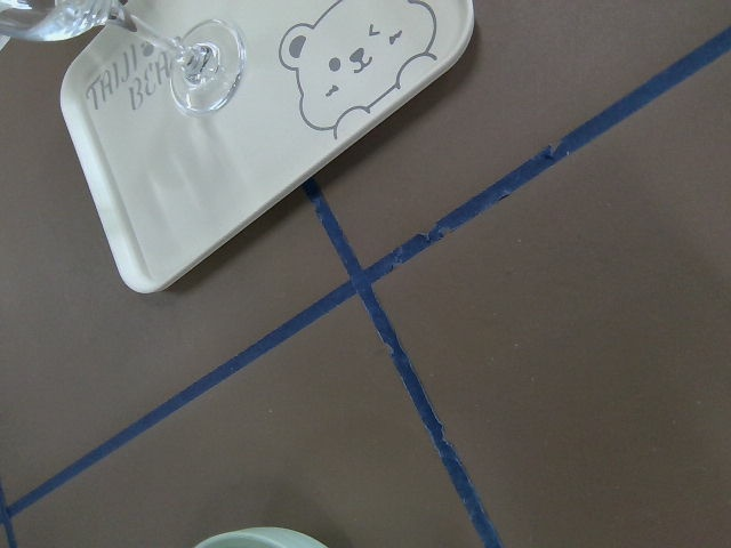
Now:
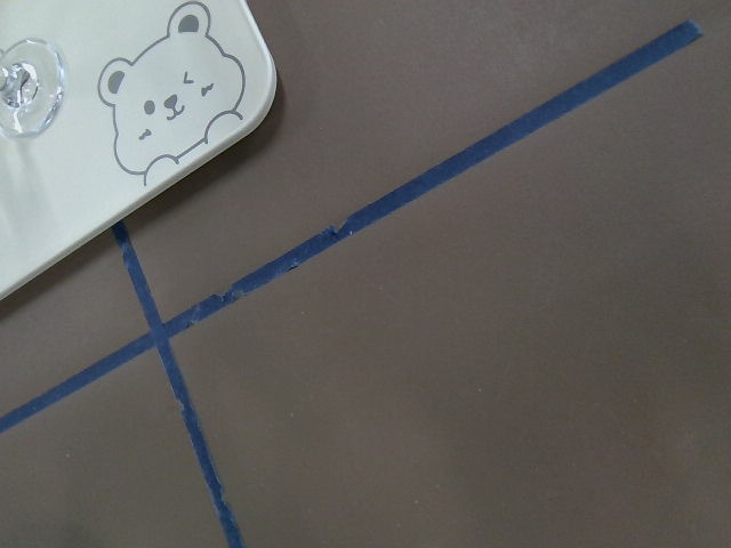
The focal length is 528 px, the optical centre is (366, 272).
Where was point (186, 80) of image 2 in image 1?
[372, 32]
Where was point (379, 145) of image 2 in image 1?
[592, 61]
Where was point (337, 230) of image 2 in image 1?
[551, 152]
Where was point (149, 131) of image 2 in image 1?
[335, 87]
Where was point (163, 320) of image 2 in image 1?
[364, 266]
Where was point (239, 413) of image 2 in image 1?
[455, 350]
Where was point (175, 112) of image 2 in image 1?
[362, 64]
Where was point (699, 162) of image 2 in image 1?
out of view
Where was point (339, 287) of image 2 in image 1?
[560, 209]
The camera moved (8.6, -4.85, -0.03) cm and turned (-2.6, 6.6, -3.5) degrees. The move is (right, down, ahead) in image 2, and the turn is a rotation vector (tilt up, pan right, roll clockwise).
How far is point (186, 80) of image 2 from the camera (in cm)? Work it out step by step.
Same point in image 1: (372, 32)
Lens distortion: small
Corrected for the turn = (372, 32) rotated by (2.6, -6.6, 3.5) degrees = (326, 0)
Disparity in x = 326 − 186 = 140 px
Pixels from centre = 326 − 366 = -40 px
Depth = (focal length × move right − pixels from centre × move ahead) / disparity = (528 × 8.6 − (-40) × (-0.03)) / 140 = (4540.8 − 1.2) / 140 = 4539.6 / 140 = 32.4 cm
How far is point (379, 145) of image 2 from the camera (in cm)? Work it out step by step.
Same point in image 1: (592, 61)
Lens distortion: small
Corrected for the turn = (592, 61) rotated by (2.6, -6.6, 3.5) degrees = (539, 55)
Disparity in x = 539 − 379 = 160 px
Pixels from centre = 539 − 366 = 173 px
Depth = (focal length × move right − pixels from centre × move ahead) / disparity = (528 × 8.6 − 173 × (-0.03)) / 160 = (4540.8 − (-5.19)) / 160 = 4545.99 / 160 = 28.4 cm
